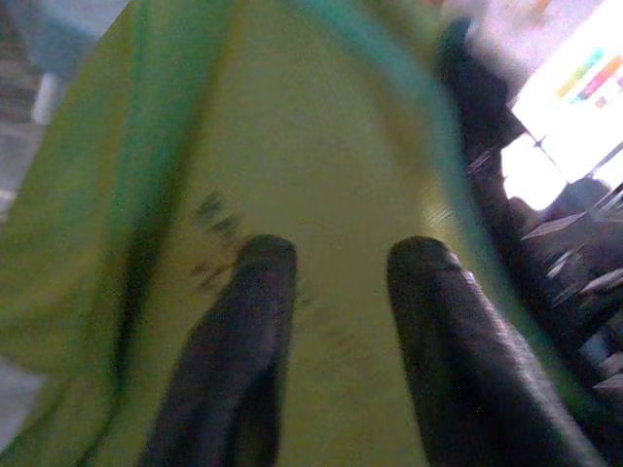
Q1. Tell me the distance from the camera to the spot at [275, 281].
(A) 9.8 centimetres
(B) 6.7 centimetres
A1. B

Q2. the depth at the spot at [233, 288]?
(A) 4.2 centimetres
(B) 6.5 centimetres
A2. B

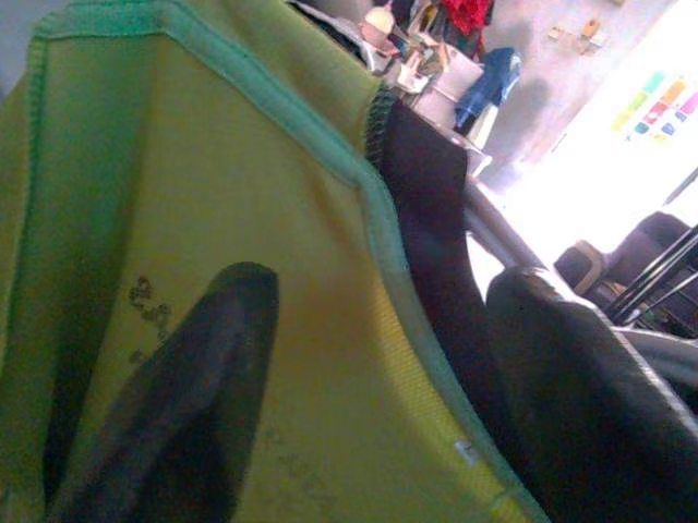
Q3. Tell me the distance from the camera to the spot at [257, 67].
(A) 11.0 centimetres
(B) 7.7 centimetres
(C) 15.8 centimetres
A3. A

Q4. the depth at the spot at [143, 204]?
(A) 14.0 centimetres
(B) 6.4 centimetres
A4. A

